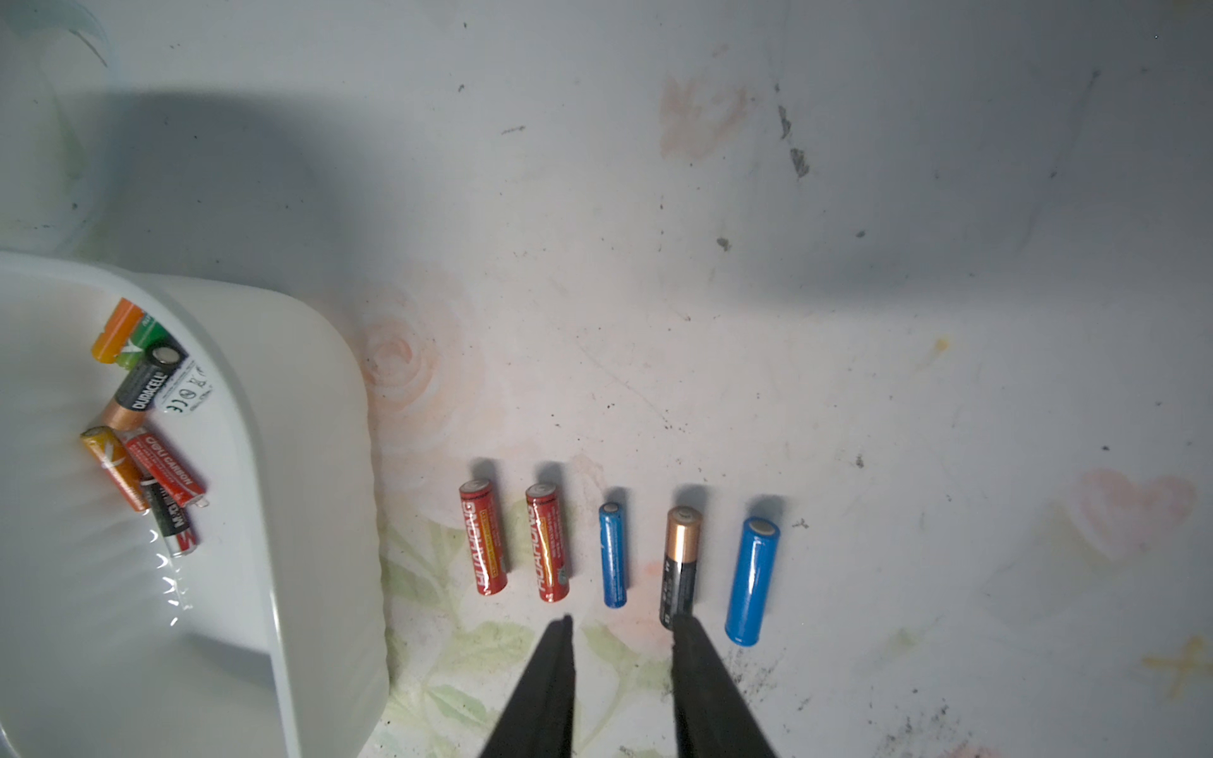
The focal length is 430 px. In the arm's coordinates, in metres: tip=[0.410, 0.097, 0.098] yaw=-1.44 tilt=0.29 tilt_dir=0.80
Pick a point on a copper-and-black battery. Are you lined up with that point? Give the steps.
Copper-and-black battery: at (179, 535)
Going straight down, the gripper lands at: (647, 468)
Gap right in the image ≈ -0.246 m
Gap up in the image ≈ -0.053 m
Image right, in the arm's axes = (cos(yaw), sin(yaw)) = (cos(-1.44), sin(-1.44)) = (0.130, -0.991)
Image up, in the arm's axes = (-sin(yaw), cos(yaw)) = (0.991, 0.130)
Move = gap right × image right + gap up × image up = -0.246 × (0.130, -0.991) + (-0.053) × (0.991, 0.130) = (-0.085, 0.237) m
New position = tip + move = (0.410, 0.097) + (-0.085, 0.237) = (0.325, 0.334) m
Distance to move = √((-0.085)² + 0.237²) = 0.252 m
Lined up (within 0.02 m)? 0.252 ≥ 0.02, so no
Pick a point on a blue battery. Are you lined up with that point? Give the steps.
Blue battery: at (760, 532)
Going straight down, the gripper lands at: (647, 468)
Gap right in the image ≈ 0.045 m
Gap up in the image ≈ -0.017 m
Image right, in the arm's axes = (cos(yaw), sin(yaw)) = (cos(-1.44), sin(-1.44)) = (0.130, -0.991)
Image up, in the arm's axes = (-sin(yaw), cos(yaw)) = (0.991, 0.130)
Move = gap right × image right + gap up × image up = 0.045 × (0.130, -0.991) + (-0.017) × (0.991, 0.130) = (-0.011, -0.047) m
New position = tip + move = (0.410, 0.097) + (-0.011, -0.047) = (0.399, 0.050) m
Distance to move = √((-0.011)² + (-0.047)²) = 0.048 m
Lined up (within 0.02 m)? 0.048 ≥ 0.02, so no
